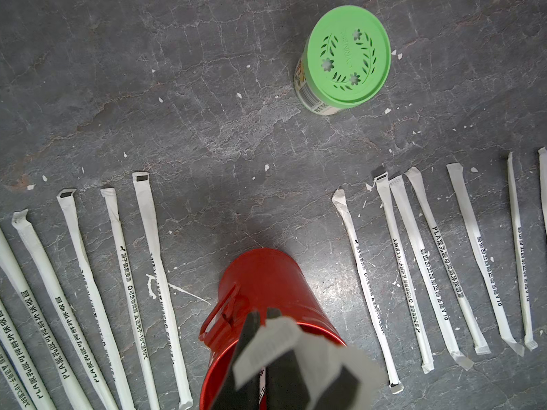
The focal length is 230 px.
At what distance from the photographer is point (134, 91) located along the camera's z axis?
0.654 ft

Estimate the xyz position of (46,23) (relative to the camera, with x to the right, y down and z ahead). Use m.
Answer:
(-0.194, -0.145, 0.181)

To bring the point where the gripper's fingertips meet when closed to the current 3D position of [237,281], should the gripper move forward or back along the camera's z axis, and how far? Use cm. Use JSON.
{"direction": "forward", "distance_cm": 9.0}

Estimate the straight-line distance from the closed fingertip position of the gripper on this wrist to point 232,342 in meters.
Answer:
0.038

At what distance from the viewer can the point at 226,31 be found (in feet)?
0.672

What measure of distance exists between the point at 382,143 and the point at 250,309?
20.1 cm

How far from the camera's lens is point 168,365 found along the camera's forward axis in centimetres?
24.0

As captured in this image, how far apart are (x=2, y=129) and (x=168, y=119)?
141 mm

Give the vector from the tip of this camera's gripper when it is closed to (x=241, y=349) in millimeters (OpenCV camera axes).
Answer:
(-6, -4, -23)

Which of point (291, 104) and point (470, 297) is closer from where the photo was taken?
point (291, 104)

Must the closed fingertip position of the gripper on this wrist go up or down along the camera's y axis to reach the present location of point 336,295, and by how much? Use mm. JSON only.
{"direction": "down", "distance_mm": 45}

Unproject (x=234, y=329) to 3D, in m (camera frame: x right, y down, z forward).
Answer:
(-0.023, 0.067, 0.134)

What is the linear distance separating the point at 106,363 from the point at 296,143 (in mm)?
282

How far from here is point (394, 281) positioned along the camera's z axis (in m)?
0.268

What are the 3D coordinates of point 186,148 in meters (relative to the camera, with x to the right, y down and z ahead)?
(-0.083, -0.051, 0.213)

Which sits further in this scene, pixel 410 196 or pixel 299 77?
pixel 410 196

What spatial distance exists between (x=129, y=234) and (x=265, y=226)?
131 millimetres

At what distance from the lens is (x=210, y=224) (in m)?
0.227

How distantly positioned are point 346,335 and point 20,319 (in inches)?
12.96

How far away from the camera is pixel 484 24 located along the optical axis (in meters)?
0.244

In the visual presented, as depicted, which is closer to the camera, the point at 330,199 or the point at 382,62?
the point at 382,62

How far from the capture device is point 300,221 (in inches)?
9.49

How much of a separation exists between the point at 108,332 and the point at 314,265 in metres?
0.214

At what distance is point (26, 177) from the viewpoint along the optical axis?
0.195 metres

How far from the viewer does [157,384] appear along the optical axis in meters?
0.241
